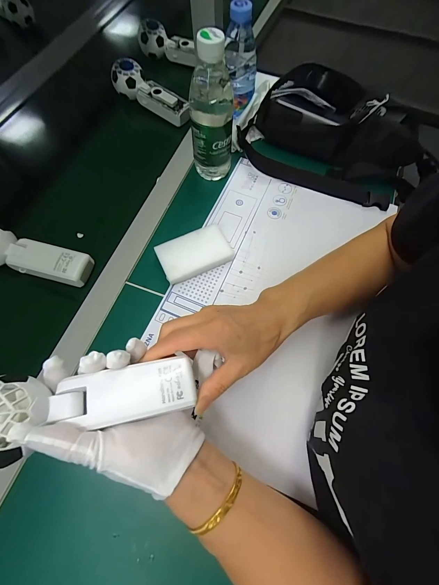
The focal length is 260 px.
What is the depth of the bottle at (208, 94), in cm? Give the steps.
Opposite edges: (211, 26), (211, 180)
Real size ≈ 21.9 cm
Apparent size = 180 − 26 = 154 px
Depth = focal length × real size / apparent size = 260 × 21.9 / 154 = 37.0 cm
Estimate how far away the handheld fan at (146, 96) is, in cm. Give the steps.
Opposite edges: (112, 65), (186, 123)
Real size ≈ 17.9 cm
Apparent size = √((186 − 112)² + (123 − 65)²) = 94 px
Depth = focal length × real size / apparent size = 260 × 17.9 / 94 = 49.5 cm
